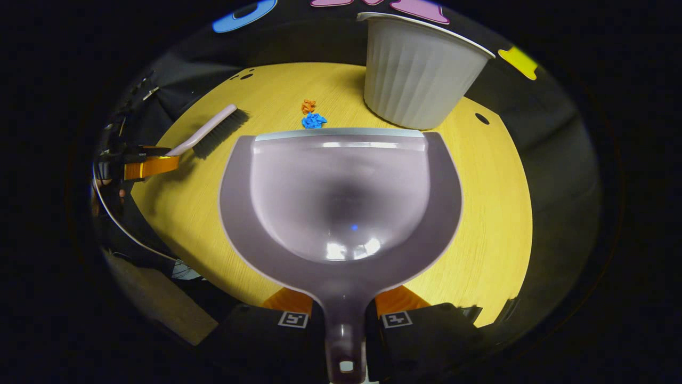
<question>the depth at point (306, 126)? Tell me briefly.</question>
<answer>That's 26.9 cm.</answer>
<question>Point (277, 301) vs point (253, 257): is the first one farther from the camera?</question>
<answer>No</answer>
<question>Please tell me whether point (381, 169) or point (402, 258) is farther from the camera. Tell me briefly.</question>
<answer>I'd go with point (381, 169).</answer>
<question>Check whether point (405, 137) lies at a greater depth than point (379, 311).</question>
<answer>Yes</answer>
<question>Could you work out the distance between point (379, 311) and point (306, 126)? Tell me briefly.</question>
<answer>30.0 cm or so.</answer>
